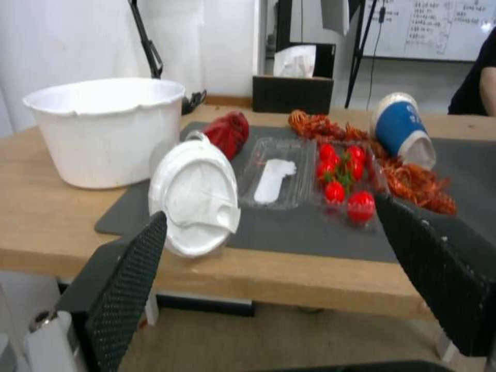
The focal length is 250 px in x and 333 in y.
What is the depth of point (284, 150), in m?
0.480
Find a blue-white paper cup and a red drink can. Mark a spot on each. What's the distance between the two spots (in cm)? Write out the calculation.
Blue-white paper cup: pixel (403, 130), depth ≈ 42.2 cm
Red drink can: pixel (227, 133), depth ≈ 43.4 cm
Offset across the image ≈ 29.8 cm
Depth offset = 43.4 − 42.2 = 1.2 cm
Total distance = √(offset across the image² + depth offset²) = √(29.8² + 1.2²) = 29.8 cm
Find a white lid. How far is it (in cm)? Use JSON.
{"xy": [194, 204], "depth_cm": 23.5}
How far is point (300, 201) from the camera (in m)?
0.327
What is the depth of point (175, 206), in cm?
22.9
